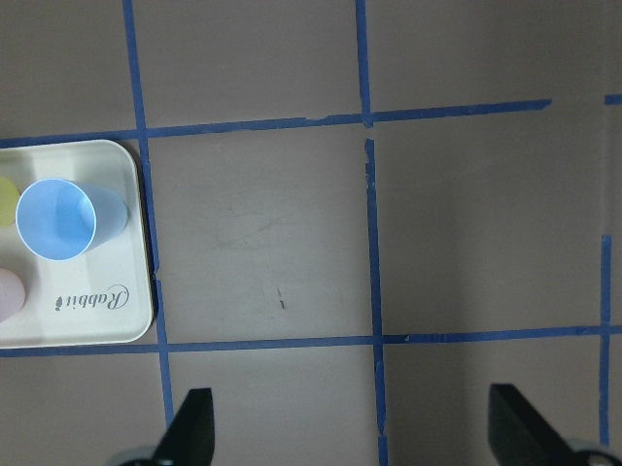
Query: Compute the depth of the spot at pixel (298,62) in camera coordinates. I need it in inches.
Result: about 18.2 in
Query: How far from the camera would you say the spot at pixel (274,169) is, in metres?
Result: about 0.476 m
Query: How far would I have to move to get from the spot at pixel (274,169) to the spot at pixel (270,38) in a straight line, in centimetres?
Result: about 13.3 cm
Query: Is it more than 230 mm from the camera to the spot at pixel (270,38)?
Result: yes
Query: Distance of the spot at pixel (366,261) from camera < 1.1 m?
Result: yes
